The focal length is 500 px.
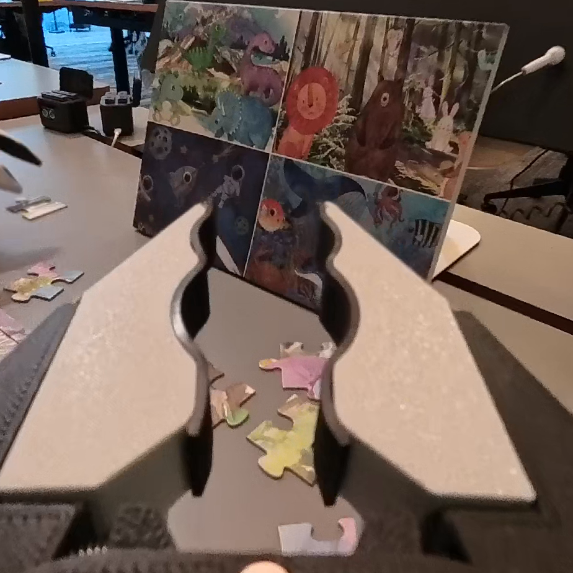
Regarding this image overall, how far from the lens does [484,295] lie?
17.04 inches

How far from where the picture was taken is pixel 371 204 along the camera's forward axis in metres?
0.359

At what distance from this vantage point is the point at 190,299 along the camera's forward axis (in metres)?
0.098

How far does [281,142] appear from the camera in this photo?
1.289 feet

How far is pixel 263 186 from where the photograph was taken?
408mm

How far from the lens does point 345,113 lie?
1.178 feet

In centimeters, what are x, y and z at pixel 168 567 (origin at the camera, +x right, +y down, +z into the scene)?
(-1.2, 2.9, 5.4)

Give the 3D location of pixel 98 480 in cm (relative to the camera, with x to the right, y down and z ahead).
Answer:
(-2.4, 2.4, 6.5)

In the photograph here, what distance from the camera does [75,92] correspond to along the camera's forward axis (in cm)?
79.2

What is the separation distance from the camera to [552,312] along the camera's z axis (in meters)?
0.416

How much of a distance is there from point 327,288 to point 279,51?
1.092 feet

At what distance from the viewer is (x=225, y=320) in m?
0.386

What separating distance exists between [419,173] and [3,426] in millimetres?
310

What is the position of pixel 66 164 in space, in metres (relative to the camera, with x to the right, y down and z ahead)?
(-0.304, -0.172, 0.661)
